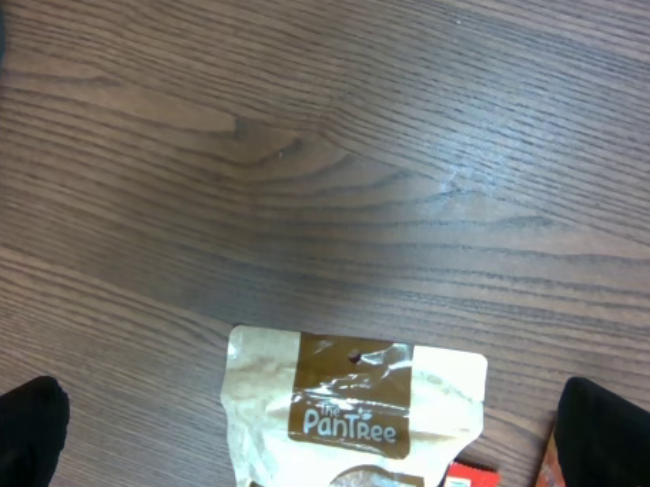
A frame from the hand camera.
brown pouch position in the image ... (355, 409)
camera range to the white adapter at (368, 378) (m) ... not in the image
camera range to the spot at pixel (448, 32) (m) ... 0.251
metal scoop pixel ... not in view
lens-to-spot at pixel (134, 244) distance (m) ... 0.283
